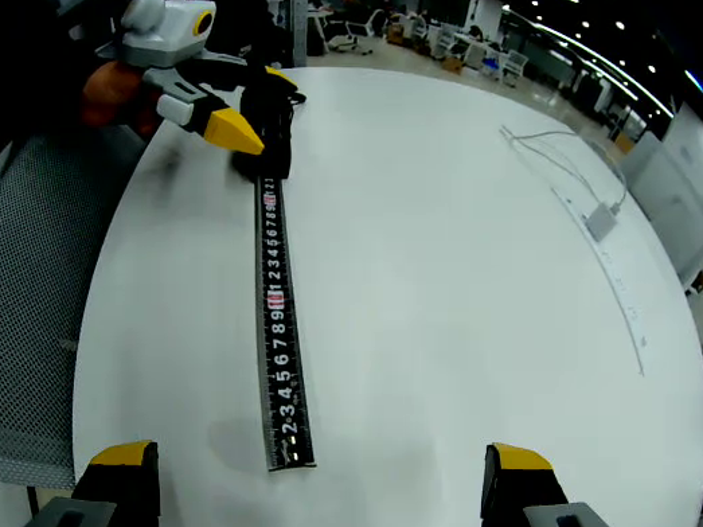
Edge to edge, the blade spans 23 millimetres.
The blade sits 169 millimetres from the camera.
